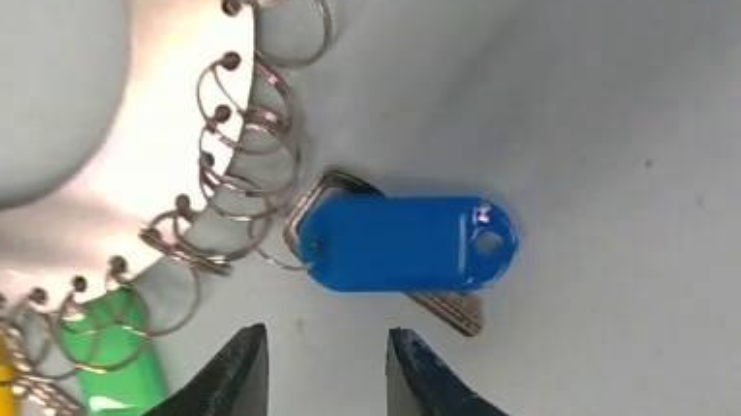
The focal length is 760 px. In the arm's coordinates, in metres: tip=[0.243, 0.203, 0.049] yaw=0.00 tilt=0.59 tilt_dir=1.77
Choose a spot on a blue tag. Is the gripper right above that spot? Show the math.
Blue tag: pixel (364, 242)
Spot straight below the gripper: (344, 287)
Error right in the picture: about 0.005 m
Error up in the picture: about 0.012 m
Picture right, in the arm's axes = (cos(yaw), sin(yaw)) = (cos(0.00), sin(0.00)) = (1.000, 0.000)
Picture up, in the arm's axes = (-sin(yaw), cos(yaw)) = (0.000, 1.000)
Move = error right * picture right + error up * picture up = 0.005 * (1.000, 0.000) + 0.012 * (0.000, 1.000) = (0.005, 0.012) m
Goal = tip + move = (0.243, 0.203) + (0.005, 0.012) = (0.248, 0.215) m
Distance to move = sqrt(0.005^2 + 0.012^2) = 0.013 m
Lined up (within 0.02 m)? 0.013 < 0.02, so yes
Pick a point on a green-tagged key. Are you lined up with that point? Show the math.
Green-tagged key: pixel (122, 395)
Spot straight below the gripper: (344, 287)
Error right in the picture: about -0.059 m
Error up in the picture: about -0.034 m
Picture right, in the arm's axes = (cos(yaw), sin(yaw)) = (cos(0.00), sin(0.00)) = (1.000, 0.000)
Picture up, in the arm's axes = (-sin(yaw), cos(yaw)) = (0.000, 1.000)
Move = error right * picture right + error up * picture up = -0.059 * (1.000, 0.000) + (-0.034) * (0.000, 1.000) = (-0.059, -0.034) m
Goal = tip + move = (0.243, 0.203) + (-0.059, -0.034) = (0.184, 0.169) m
Distance to move = sqrt((-0.059)^2 + (-0.034)^2) = 0.068 m
Lined up (within 0.02 m)? 0.068 >= 0.02, so no
